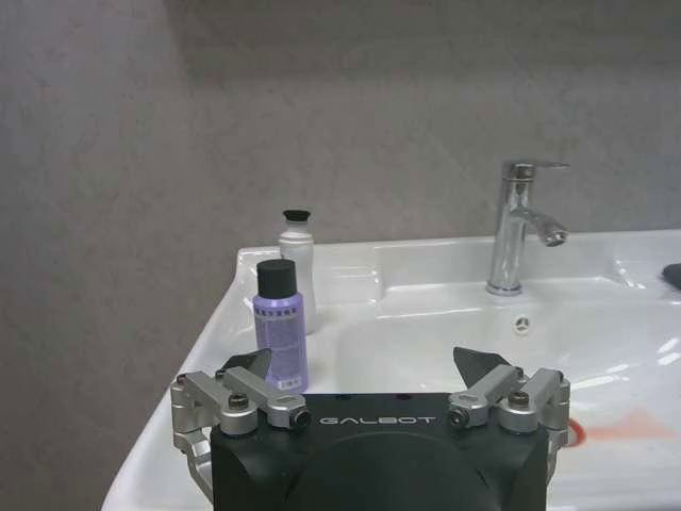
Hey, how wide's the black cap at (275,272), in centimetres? 3.1 centimetres or so.
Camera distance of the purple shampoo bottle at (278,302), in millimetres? Approximately 355 millimetres.
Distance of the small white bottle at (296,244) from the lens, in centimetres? I'd say 46.0 centimetres.
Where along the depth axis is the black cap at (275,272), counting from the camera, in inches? Estimated at 13.7 inches.
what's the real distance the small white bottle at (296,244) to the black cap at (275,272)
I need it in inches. It's about 4.6 inches.
